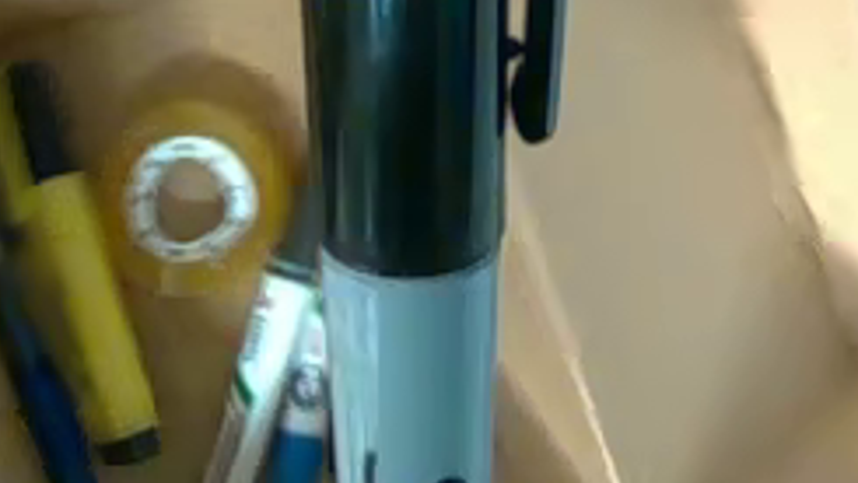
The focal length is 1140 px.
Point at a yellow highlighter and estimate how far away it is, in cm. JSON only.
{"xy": [40, 187], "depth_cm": 32.0}
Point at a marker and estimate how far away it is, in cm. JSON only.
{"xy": [288, 281], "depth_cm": 34.2}
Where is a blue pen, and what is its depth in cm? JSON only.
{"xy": [50, 407], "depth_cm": 32.3}
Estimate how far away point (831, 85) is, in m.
0.352
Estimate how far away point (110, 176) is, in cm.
33.5
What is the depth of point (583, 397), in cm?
27.7
